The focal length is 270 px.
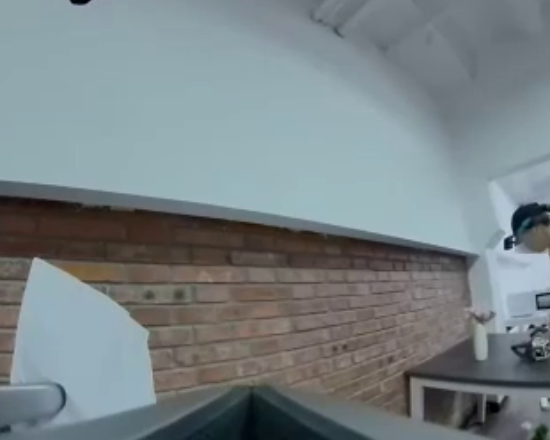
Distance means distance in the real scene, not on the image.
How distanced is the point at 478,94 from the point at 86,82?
3.356m

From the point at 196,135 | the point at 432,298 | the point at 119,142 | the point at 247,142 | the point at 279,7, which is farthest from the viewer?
the point at 432,298

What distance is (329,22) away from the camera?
1.586 metres

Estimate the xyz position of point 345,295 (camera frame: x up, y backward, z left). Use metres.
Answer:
(-0.327, -1.135, -0.313)

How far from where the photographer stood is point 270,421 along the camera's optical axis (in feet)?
0.277

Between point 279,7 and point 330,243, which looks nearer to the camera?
point 330,243

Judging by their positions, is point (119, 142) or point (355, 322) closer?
point (119, 142)

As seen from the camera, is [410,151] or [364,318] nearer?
[364,318]

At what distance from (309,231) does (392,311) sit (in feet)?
2.296

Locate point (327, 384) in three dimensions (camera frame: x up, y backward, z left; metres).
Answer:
(-0.641, -0.934, -0.219)

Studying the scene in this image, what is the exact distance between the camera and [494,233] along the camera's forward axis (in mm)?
2233

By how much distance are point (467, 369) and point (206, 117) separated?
1.649m

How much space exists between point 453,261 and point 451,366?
115.0 cm

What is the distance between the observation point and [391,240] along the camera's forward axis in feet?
4.287

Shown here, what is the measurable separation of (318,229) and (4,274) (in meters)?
1.006

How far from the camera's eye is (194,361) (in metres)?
0.674

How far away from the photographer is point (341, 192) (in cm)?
107.8

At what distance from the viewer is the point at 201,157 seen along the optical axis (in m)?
0.732

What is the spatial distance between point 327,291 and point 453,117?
273.8 cm

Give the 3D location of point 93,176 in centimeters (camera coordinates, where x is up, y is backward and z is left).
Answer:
(11.1, -54.1, 42.0)

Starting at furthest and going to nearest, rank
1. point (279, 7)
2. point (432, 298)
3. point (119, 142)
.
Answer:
point (432, 298), point (279, 7), point (119, 142)

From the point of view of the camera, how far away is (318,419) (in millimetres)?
70

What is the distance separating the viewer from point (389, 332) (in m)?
1.273
